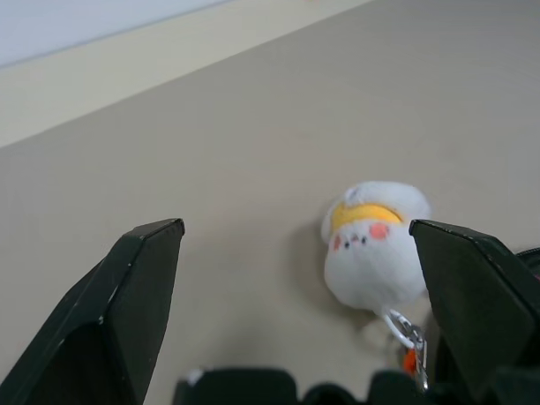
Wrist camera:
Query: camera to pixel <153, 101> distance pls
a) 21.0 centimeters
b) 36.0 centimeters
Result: b
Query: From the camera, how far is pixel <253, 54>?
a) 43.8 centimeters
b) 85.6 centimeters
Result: a
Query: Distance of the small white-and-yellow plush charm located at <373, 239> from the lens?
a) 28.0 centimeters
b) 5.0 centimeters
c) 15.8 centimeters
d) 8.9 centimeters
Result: c
